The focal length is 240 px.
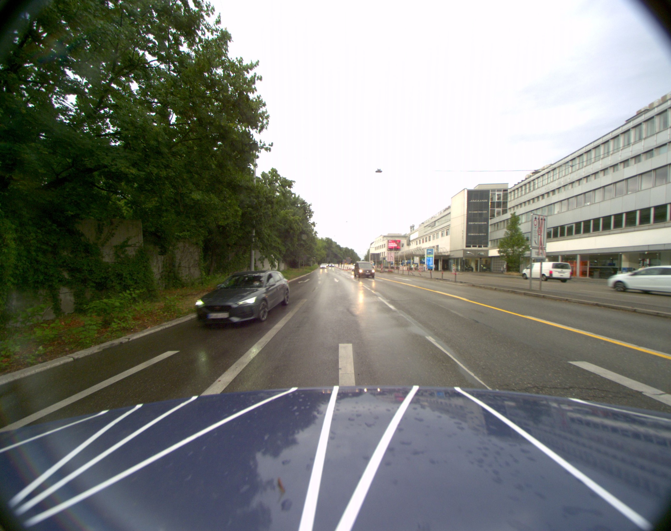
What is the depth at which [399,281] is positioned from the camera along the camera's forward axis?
67.0ft

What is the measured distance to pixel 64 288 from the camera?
719 centimetres

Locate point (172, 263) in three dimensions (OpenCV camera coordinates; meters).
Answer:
(-8.80, -0.25, 12.64)

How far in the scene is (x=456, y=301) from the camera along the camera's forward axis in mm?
9867

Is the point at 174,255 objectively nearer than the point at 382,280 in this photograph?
Yes

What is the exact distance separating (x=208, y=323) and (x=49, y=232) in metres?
5.64

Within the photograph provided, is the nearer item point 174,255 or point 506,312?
point 506,312

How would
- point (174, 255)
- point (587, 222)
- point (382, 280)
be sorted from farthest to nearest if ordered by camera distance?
1. point (587, 222)
2. point (382, 280)
3. point (174, 255)

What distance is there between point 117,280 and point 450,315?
11041 millimetres

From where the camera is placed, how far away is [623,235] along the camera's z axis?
2464 cm

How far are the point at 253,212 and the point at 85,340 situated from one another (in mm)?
11415

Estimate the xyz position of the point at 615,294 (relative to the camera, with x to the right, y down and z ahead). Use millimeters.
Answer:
(14917, 1390, 12629)

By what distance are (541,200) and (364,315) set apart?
146 feet

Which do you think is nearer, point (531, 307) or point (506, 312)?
point (506, 312)

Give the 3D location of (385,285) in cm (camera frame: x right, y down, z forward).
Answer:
(358, 125, 1751)

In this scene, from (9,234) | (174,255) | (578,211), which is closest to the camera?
(9,234)

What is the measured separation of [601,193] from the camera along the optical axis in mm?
27193

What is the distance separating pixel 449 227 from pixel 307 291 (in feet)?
199

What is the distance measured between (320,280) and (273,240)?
21.4 feet

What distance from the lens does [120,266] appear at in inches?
330

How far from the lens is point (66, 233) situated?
23.9 ft

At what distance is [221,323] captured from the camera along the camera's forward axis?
591 centimetres

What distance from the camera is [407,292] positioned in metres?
13.1
